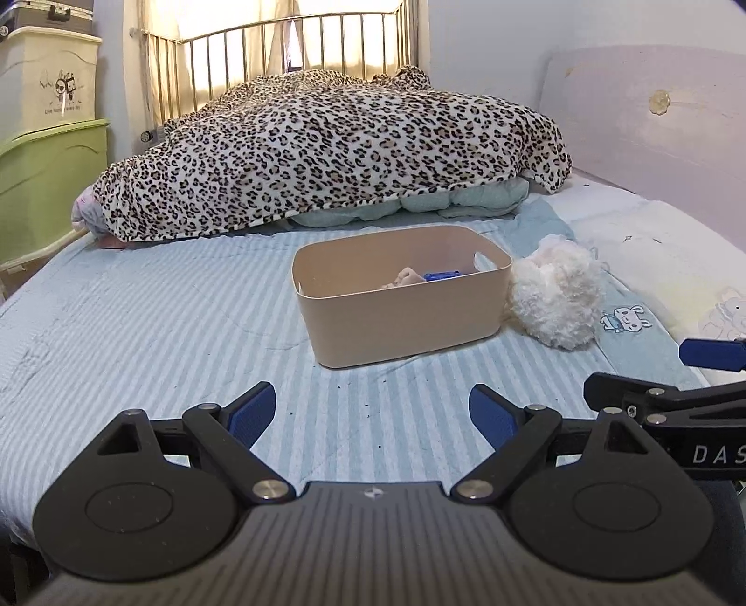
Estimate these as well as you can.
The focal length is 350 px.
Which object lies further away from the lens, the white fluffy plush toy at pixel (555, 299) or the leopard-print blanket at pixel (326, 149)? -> leopard-print blanket
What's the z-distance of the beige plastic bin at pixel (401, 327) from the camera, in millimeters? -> 438
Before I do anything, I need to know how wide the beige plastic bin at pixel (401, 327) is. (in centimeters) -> 27.8
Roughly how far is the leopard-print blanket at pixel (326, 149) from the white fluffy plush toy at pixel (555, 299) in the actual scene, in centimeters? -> 65.2
